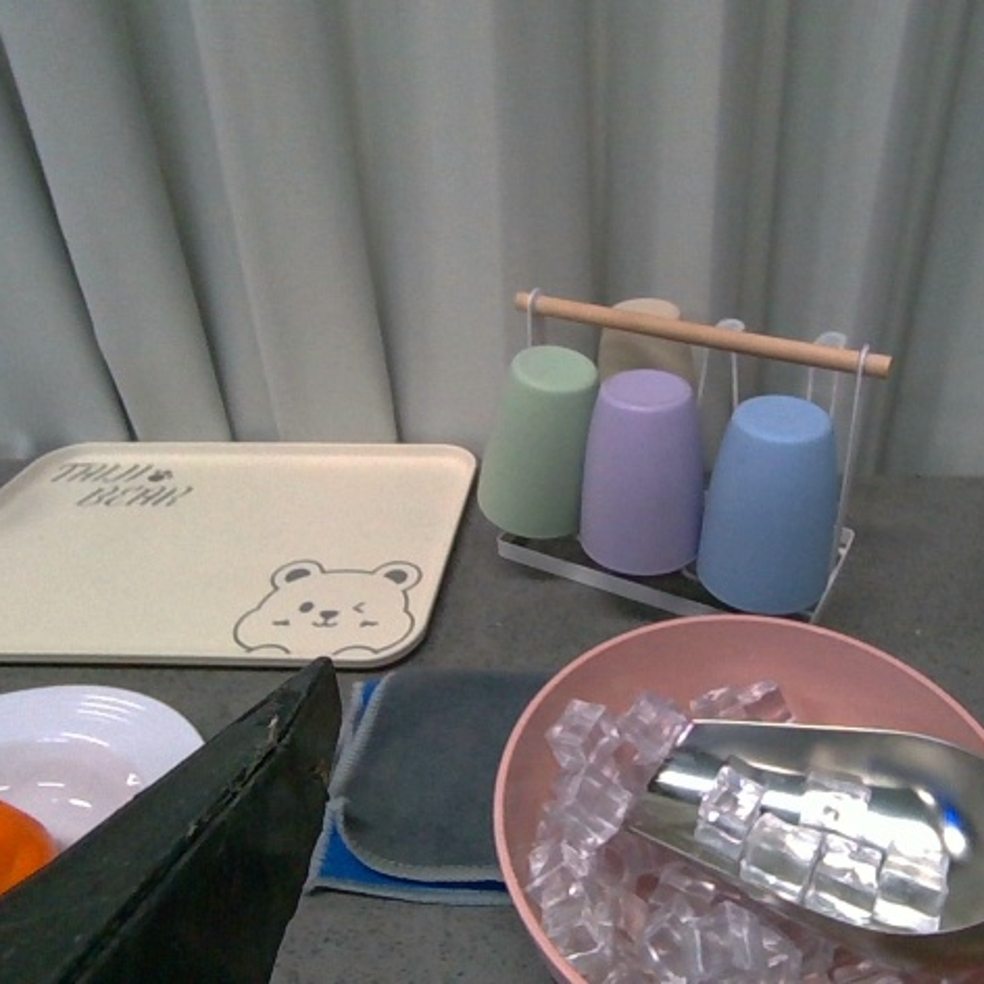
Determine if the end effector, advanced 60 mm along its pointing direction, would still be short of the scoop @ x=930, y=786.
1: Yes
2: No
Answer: 1
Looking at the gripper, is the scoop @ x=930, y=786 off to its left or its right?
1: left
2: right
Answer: 2
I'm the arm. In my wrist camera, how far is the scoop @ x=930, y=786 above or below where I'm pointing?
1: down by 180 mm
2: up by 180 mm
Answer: 1
